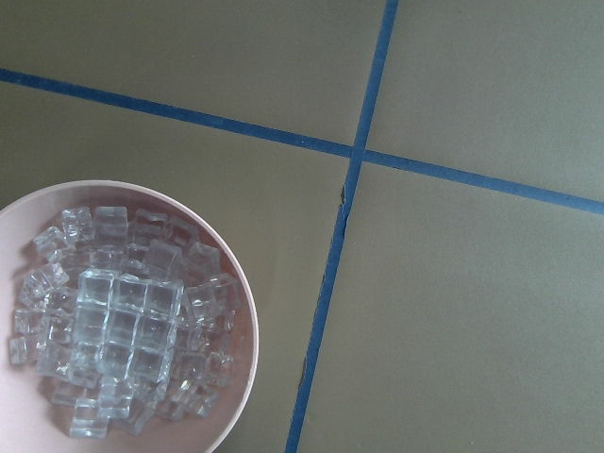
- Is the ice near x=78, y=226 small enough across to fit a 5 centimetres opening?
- yes
